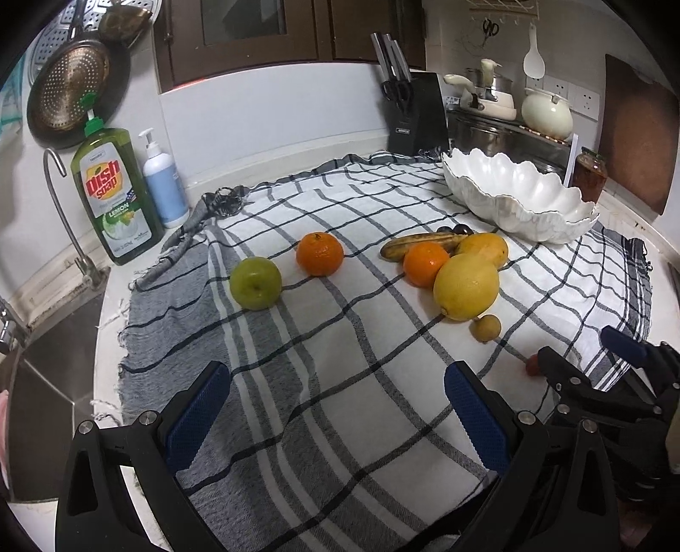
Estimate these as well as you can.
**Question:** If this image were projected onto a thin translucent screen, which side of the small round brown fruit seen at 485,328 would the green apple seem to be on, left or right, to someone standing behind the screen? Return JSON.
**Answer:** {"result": "right"}

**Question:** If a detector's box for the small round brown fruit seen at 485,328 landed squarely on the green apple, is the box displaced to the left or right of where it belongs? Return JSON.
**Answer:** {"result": "left"}

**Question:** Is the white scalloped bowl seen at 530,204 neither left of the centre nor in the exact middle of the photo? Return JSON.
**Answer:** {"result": "yes"}

